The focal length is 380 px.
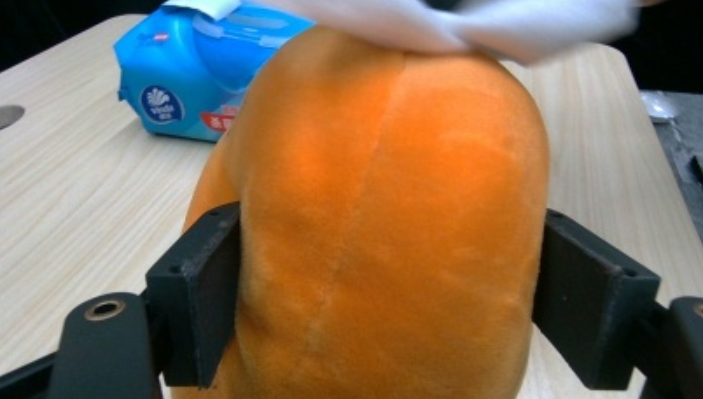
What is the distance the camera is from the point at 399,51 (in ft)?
0.24

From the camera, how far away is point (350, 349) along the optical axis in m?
0.07

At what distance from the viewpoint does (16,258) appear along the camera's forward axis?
21.1 centimetres

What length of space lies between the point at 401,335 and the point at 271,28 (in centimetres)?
23.0

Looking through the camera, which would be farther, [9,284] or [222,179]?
[9,284]

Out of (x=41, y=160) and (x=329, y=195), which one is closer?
(x=329, y=195)

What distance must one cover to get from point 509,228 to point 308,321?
4.0 cm

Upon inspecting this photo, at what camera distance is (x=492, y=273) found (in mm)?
68

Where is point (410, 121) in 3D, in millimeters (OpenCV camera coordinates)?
(10, -14, 67)

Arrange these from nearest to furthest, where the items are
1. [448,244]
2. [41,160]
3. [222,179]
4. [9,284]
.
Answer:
[448,244]
[222,179]
[9,284]
[41,160]

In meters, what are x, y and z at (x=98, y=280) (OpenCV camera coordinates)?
(-0.134, 0.043, 0.197)

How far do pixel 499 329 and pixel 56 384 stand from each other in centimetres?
6.7

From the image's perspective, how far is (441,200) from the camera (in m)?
0.07

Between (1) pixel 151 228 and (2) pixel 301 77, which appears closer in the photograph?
(2) pixel 301 77

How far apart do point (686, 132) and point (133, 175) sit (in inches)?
64.87

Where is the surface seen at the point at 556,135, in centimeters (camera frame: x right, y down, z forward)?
(14.4, -4.5, 26.7)

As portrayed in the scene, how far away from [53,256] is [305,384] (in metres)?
0.21

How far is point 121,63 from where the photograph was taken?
251mm

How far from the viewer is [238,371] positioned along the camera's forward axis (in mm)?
76

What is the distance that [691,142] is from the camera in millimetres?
1245

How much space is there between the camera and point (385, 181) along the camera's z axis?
0.07 m

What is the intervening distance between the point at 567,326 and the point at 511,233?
0.084ft

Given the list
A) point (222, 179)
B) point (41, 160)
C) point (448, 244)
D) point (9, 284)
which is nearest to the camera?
point (448, 244)
